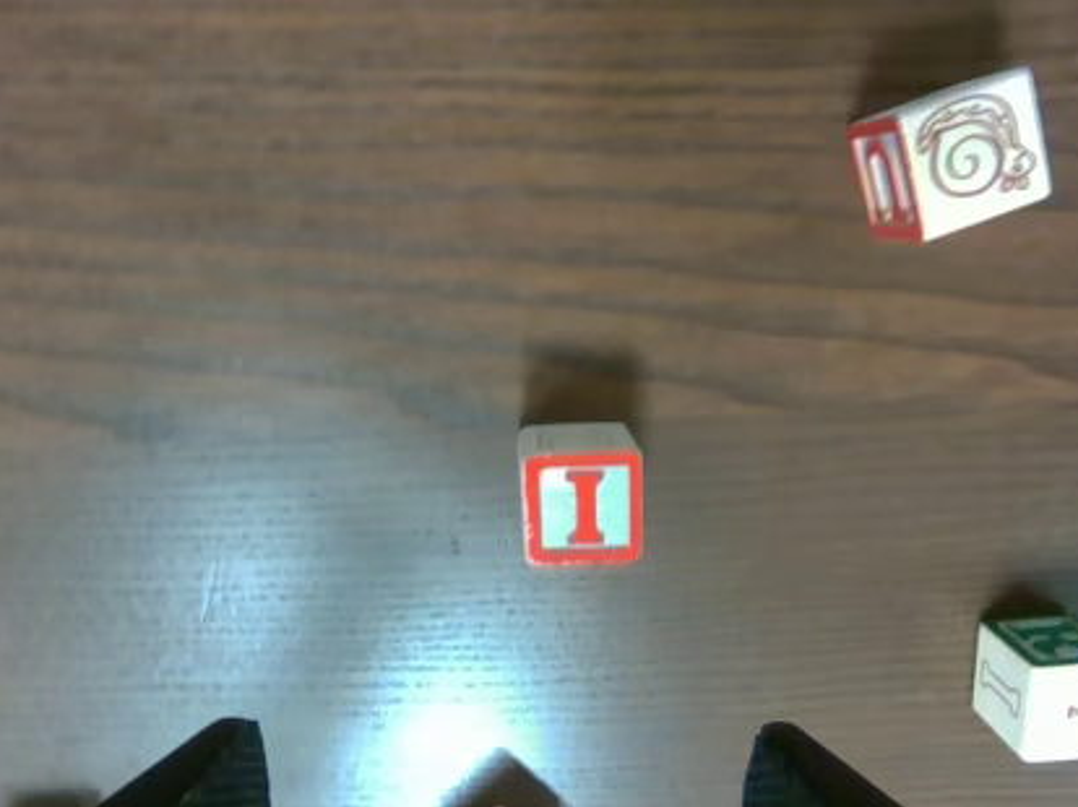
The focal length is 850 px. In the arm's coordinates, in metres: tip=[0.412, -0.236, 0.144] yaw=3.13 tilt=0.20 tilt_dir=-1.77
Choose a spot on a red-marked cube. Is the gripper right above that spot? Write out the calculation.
Red-marked cube: at (581, 456)
Going straight down, the gripper lands at: (473, 449)
Offset right in the image ≈ 0.027 m
Offset up in the image ≈ 0.005 m
Image right, in the arm's axes = (cos(yaw), sin(yaw)) = (cos(3.13), sin(3.13)) = (-1.000, 0.012)
Image up, in the arm's axes = (-sin(yaw), cos(yaw)) = (-0.012, -1.000)
Move = offset right * image right + offset up * image up = 0.027 * (-1.000, 0.012) + 0.005 * (-0.012, -1.000) = (-0.027, -0.005) m
New position = tip + move = (0.412, -0.236) + (-0.027, -0.005) = (0.385, -0.241) m
Length of the move = sqrt((-0.027)^2 + (-0.005)^2) = 0.027 m
Lined up (within 0.02 m)? 0.027 >= 0.02, so no
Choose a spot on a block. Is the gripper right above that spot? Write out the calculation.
Block: at (946, 152)
Going straight down, the gripper lands at: (473, 449)
Offset right in the image ≈ 0.107 m
Offset up in the image ≈ 0.079 m
Image right, in the arm's axes = (cos(yaw), sin(yaw)) = (cos(3.13), sin(3.13)) = (-1.000, 0.012)
Image up, in the arm's axes = (-sin(yaw), cos(yaw)) = (-0.012, -1.000)
Move = offset right * image right + offset up * image up = 0.107 * (-1.000, 0.012) + 0.079 * (-0.012, -1.000) = (-0.108, -0.078) m
New position = tip + move = (0.412, -0.236) + (-0.108, -0.078) = (0.304, -0.314) m
Length of the move = sqrt((-0.108)^2 + (-0.078)^2) = 0.133 m
Lined up (within 0.02 m)? 0.133 >= 0.02, so no
